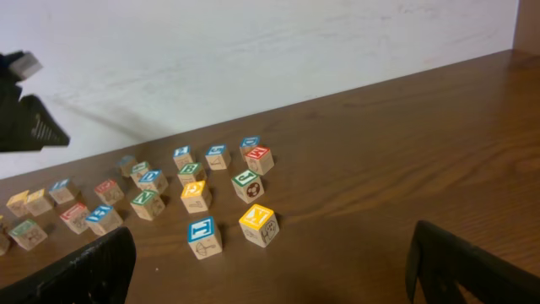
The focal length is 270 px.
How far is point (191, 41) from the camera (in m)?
0.543
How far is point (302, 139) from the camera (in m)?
0.480
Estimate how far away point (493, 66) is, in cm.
54.9
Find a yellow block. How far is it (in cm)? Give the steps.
Position in the image: (259, 214)
Edges: (248, 225), (265, 207)
Size in the image = sqrt((265 - 248)^2 + (225 - 207)^2) = 25 px
True size ≈ 2.7 cm
Distance = focal length * true size / size in the image = 270 * 2.7 / 25 = 29.2 cm
